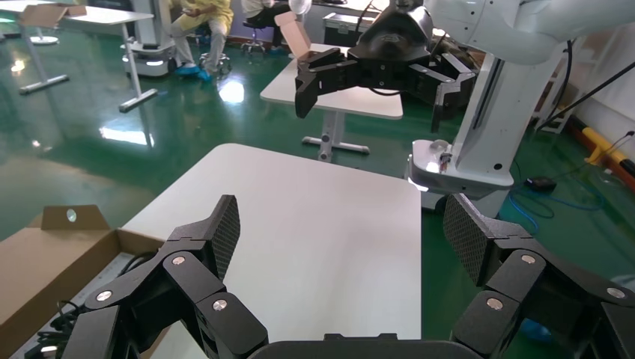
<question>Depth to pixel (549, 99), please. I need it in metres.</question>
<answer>3.484</answer>
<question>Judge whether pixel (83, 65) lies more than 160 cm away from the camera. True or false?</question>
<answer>True.</answer>
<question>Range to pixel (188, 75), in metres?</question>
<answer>3.806</answer>
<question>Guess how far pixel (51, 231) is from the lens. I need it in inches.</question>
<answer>23.6</answer>
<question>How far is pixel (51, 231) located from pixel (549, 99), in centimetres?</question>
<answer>427.2</answer>
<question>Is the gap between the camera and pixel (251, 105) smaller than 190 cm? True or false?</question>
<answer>False.</answer>
